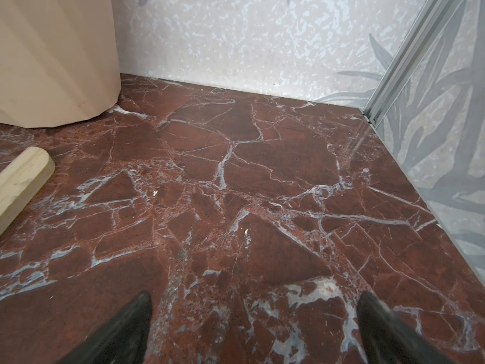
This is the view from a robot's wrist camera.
Q: What is the forward (approach-axis) distance from the jaw tips to the ribbed flowerpot seen at (38, 60) (cm)?
A: 15.4
Q: Left or right: which way must the jaws travel to line up with the ribbed flowerpot seen at (38, 60)?
A: left
Q: The ribbed flowerpot seen at (38, 60) relative to the end effector axis, up/down, as seen from the wrist camera (cm)? Use signs: + is down.
A: -9.9
